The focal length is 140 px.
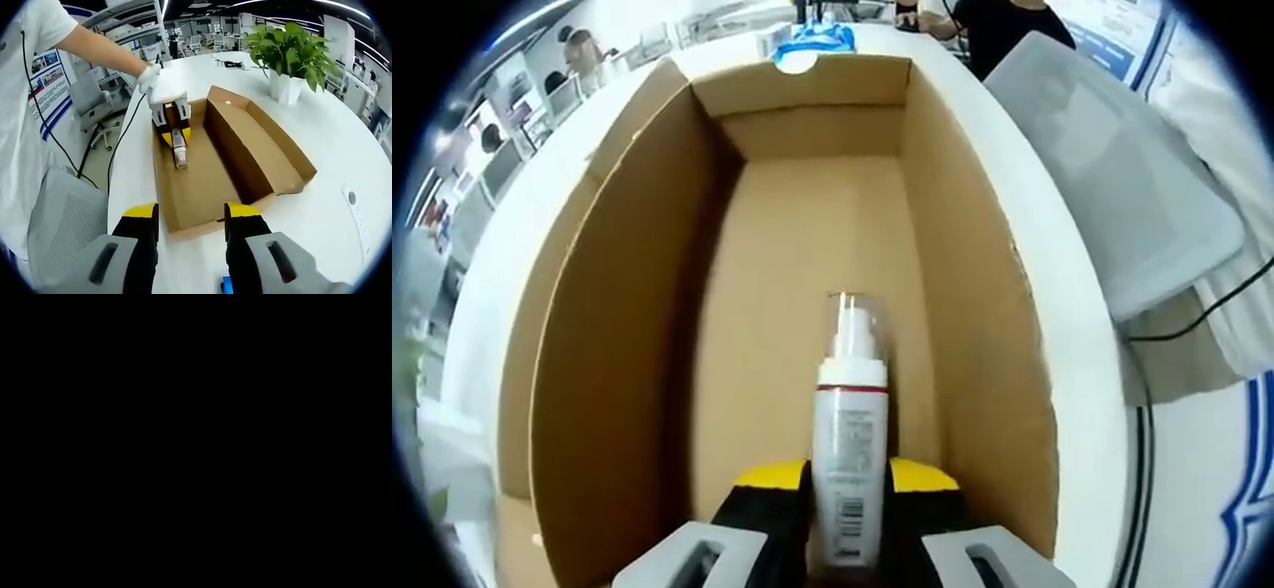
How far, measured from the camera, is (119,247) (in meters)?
0.045

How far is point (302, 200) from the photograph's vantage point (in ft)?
0.717

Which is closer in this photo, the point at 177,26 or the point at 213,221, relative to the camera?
the point at 213,221

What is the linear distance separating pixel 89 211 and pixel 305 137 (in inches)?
24.16

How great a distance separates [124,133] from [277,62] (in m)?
0.596

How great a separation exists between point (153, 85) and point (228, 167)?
22.9cm

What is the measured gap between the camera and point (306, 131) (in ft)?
1.133

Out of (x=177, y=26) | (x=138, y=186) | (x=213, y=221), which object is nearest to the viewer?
(x=213, y=221)

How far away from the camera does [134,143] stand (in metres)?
0.414

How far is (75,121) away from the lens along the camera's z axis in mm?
1386

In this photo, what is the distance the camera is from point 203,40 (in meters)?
4.712

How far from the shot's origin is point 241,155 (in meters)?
0.251

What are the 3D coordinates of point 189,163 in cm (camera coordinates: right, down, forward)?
(-1.4, 4.0, 32.6)

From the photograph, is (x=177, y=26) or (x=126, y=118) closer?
(x=126, y=118)

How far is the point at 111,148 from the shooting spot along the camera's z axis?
1.545 meters

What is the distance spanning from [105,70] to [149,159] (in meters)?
2.304

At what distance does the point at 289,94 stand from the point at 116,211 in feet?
2.194

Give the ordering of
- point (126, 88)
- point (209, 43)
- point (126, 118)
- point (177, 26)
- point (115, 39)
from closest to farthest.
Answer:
point (126, 118) < point (115, 39) < point (126, 88) < point (177, 26) < point (209, 43)

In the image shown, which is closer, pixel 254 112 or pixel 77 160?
pixel 254 112

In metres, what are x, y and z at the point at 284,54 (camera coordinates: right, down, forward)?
(0.299, -0.305, 0.315)

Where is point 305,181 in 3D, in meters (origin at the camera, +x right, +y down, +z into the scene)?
(0.243, 0.077, 0.230)

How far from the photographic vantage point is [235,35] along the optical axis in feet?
13.972

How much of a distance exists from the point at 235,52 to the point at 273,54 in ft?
3.968
